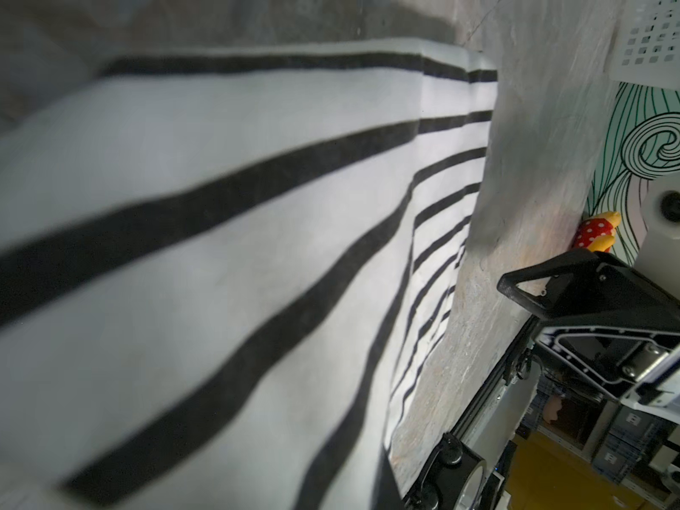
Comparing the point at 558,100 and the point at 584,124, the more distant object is the point at 584,124.
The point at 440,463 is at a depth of 36 centimeters.
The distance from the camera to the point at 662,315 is 18 centimeters.
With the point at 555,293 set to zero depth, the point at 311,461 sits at -13 centimeters.
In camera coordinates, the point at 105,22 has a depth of 7 centimeters.
